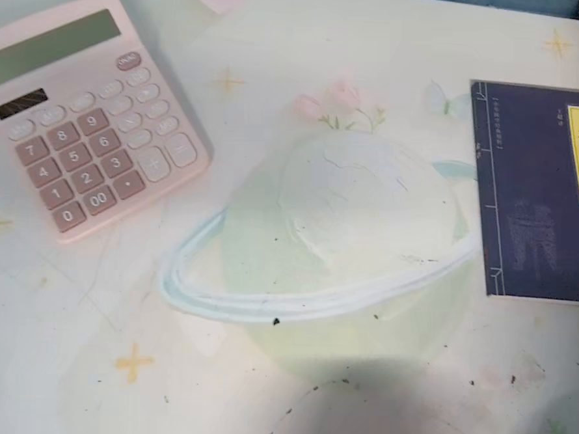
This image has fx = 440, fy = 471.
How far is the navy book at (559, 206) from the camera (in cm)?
37.4
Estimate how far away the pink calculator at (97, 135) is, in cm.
29.8
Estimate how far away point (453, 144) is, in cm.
38.1
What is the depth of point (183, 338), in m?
0.29
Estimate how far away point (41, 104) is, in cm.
30.5
